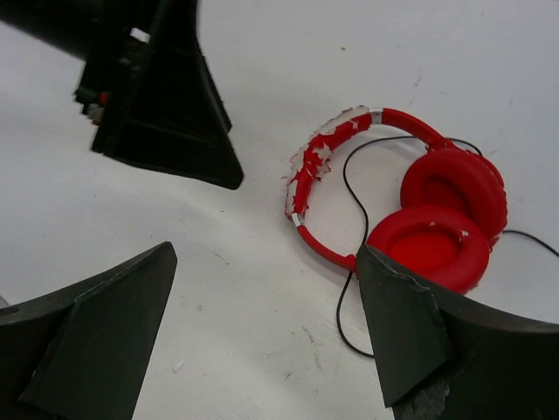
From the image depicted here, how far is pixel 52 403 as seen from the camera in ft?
0.24

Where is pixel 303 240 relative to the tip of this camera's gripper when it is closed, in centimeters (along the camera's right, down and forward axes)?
(2.9, 0.8, 18.5)

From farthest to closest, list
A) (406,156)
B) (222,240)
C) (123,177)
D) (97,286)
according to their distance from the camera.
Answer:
(123,177), (406,156), (222,240), (97,286)

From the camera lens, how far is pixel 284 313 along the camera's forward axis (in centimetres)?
30.4

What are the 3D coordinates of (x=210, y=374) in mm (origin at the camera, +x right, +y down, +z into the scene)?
(-58, 134, 287)

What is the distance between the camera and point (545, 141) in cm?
35.7

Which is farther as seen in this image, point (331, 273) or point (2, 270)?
point (2, 270)

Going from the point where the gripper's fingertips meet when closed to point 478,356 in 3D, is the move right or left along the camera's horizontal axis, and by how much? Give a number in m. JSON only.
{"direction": "right", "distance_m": 0.042}

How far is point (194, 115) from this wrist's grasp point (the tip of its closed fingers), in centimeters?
8.7

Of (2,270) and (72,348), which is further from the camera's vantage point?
(2,270)

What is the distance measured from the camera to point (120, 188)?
39.0 cm

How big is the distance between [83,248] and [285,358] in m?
0.24

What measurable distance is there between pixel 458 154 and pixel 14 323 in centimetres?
29.1

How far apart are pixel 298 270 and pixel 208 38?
0.38 meters

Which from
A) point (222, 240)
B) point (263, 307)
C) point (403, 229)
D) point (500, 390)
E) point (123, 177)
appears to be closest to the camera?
point (500, 390)

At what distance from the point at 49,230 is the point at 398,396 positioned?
1.313 feet

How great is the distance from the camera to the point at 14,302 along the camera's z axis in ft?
1.11

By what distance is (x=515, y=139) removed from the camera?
36.2 centimetres

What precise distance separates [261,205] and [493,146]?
0.833 ft

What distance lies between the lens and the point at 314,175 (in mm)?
341

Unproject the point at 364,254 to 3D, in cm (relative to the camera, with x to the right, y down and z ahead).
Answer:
(3.5, 1.6, 14.1)

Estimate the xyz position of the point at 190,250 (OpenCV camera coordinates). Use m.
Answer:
(-0.089, 0.035, 0.344)

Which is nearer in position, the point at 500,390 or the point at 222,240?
the point at 500,390

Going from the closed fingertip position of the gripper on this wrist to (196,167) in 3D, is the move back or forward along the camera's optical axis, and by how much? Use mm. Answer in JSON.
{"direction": "forward", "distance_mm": 51}

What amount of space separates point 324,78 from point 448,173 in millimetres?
229

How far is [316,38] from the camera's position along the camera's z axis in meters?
0.47

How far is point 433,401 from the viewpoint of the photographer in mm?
78
